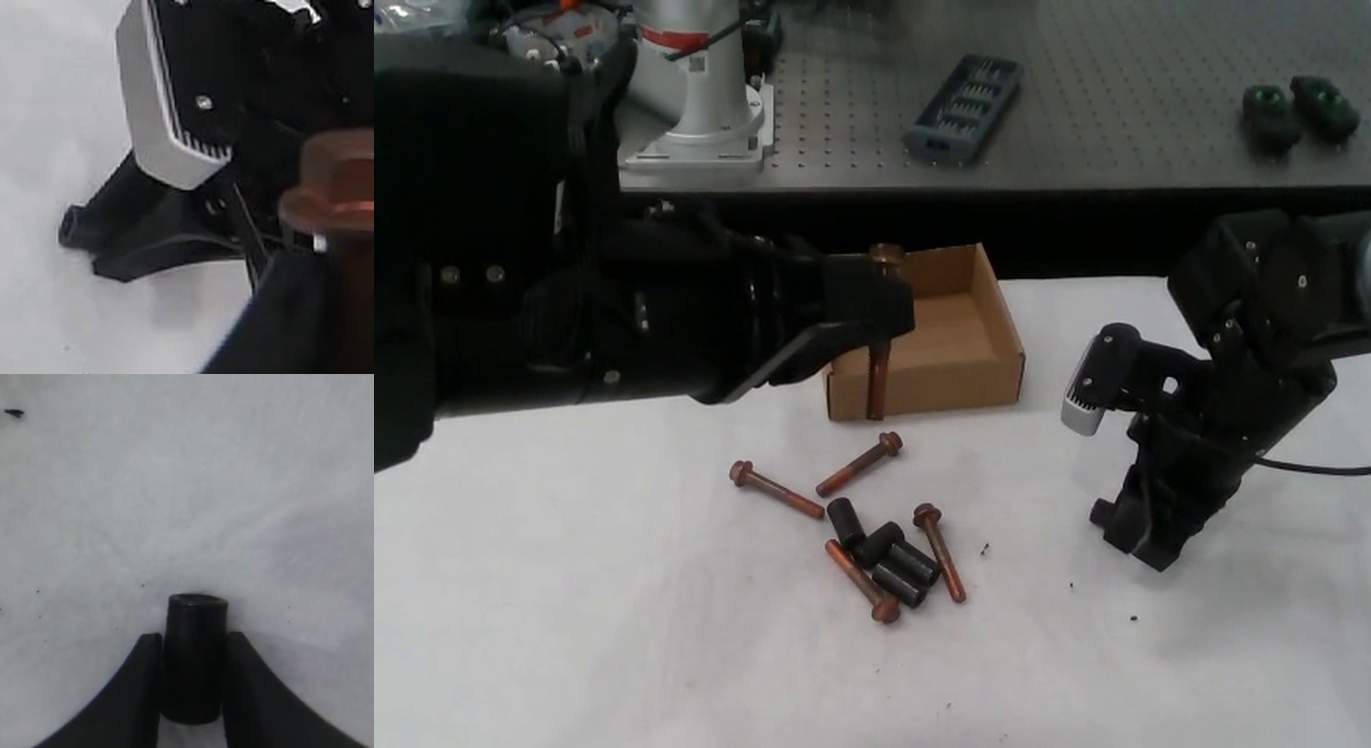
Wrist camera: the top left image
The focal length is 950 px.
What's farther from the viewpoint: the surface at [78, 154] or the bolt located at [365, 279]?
surface at [78, 154]
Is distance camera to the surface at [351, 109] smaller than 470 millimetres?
Yes
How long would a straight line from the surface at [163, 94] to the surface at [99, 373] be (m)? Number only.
0.164
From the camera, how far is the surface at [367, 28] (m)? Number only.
0.296
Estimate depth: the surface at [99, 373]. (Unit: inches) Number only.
16.0
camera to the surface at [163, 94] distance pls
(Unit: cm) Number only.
27.8
